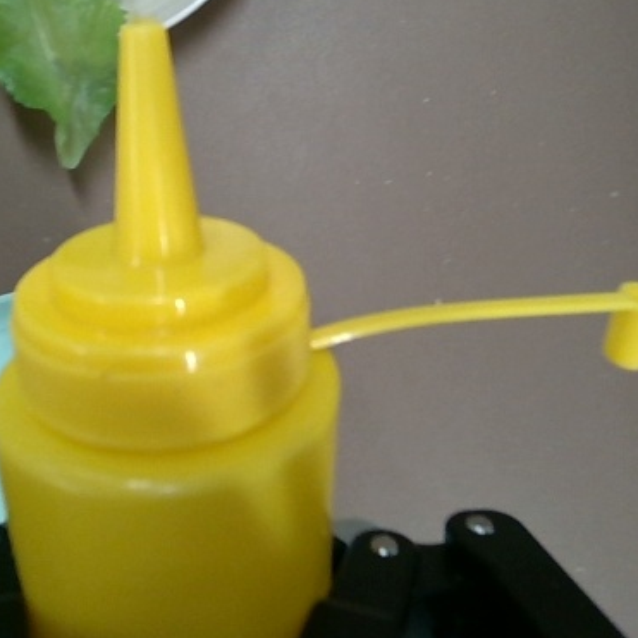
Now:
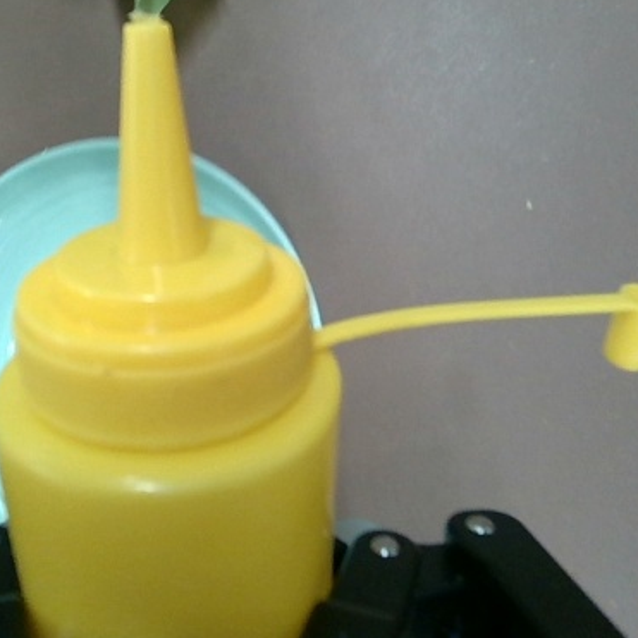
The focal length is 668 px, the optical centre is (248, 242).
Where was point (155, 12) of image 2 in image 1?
[78, 152]
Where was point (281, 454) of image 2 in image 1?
moved
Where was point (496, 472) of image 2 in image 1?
[426, 526]
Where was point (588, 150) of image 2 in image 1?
[478, 250]
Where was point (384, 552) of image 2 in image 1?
on the gripper
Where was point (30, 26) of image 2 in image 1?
out of view
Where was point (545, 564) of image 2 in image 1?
on the gripper
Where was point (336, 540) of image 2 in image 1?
on the gripper
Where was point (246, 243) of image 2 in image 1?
moved
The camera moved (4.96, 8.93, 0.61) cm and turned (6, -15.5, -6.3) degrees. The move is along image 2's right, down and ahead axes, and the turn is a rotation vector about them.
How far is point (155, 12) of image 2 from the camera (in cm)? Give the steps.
In image 1: (78, 152)
Lens distortion: small
With the camera's turn undone = (78, 152) rotated by (-6, 15.5, 6.3) degrees = (269, 217)
Shift in y = 217 − 12 = 205 px
Pixels from centre = 217 − 242 = -25 px
Depth = (focal length × move down − pixels from centre × move ahead) ÷ shift = (668 × 8.93 − (-25) × 0.61) ÷ 205 = (5965.24 − (-15.25)) ÷ 205 = 5980.49 ÷ 205 = 29.2 cm
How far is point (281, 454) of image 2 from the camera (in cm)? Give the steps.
In image 1: it moved, so can't triangulate
Depth by eye ≈ 8.2 cm
